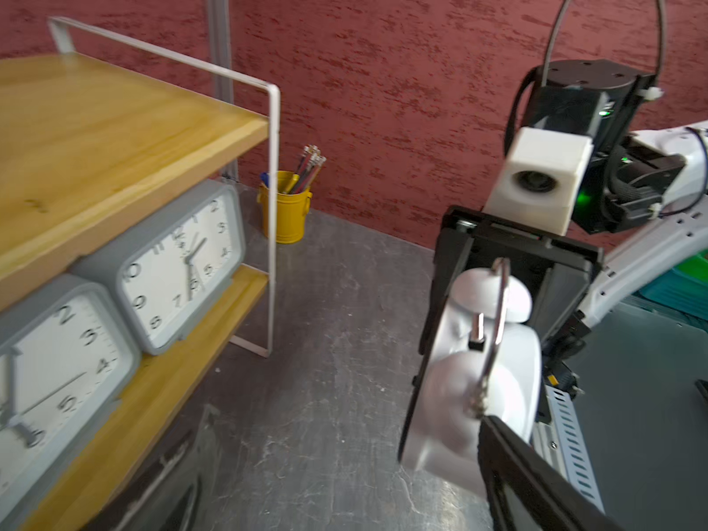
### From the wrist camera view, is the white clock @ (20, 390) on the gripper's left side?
yes

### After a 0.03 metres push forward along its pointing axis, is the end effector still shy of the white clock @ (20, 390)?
yes

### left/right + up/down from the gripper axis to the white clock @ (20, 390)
left 0.189 metres; down 0.051 metres

